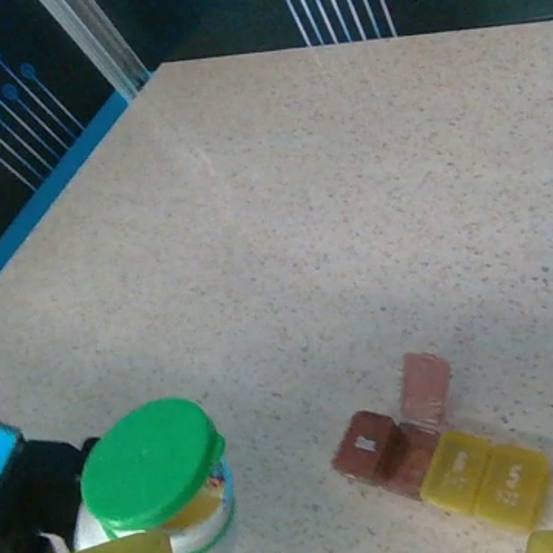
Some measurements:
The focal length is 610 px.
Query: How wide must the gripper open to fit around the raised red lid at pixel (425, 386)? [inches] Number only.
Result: 1.1
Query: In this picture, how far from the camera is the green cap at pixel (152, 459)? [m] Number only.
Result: 0.164
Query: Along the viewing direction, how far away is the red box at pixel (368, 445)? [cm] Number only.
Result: 34.5
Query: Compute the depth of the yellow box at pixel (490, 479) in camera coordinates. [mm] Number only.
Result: 305
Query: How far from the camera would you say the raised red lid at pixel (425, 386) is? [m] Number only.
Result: 0.334
